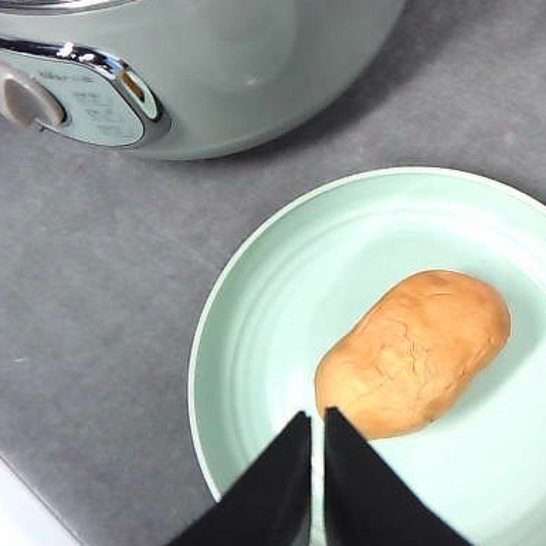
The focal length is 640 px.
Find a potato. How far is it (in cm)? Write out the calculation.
Position in the image: (414, 351)
Edge pixels: (368, 312), (455, 397)
Size in pixels = √((455 - 368)² + (397 - 312)²) = 122 px
True size ≈ 4.9 cm
Depth = focal length · true size / size in pixels = 640 · 4.9 / 122 = 25.7 cm
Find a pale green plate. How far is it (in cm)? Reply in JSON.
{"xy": [525, 467], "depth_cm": 28.1}
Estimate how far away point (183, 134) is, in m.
0.318
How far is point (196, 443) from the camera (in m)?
0.293
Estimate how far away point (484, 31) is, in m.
0.362
